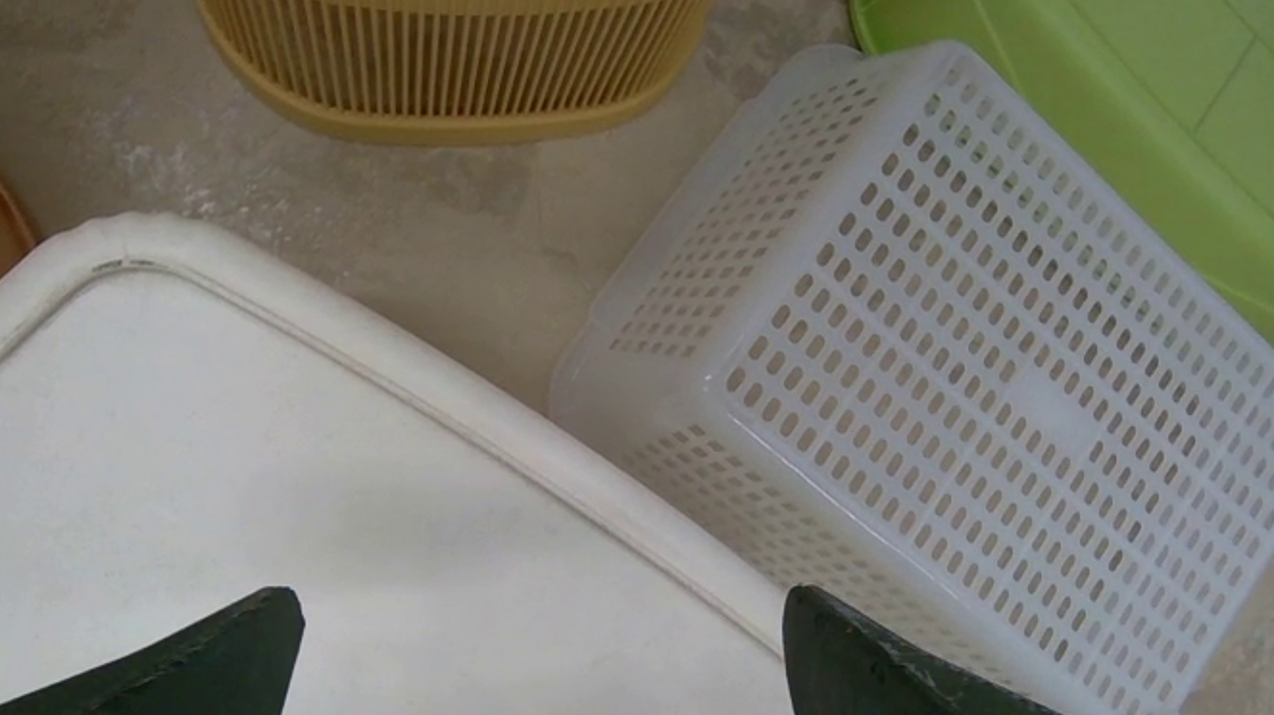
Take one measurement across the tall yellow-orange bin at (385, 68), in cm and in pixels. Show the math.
Actual size ~ 20.3 cm
Edges: (235, 70), (679, 70)
Size in the image = 679 - 235 = 444 px
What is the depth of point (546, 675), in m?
0.216
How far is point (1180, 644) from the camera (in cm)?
36.4
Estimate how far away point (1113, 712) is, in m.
0.358
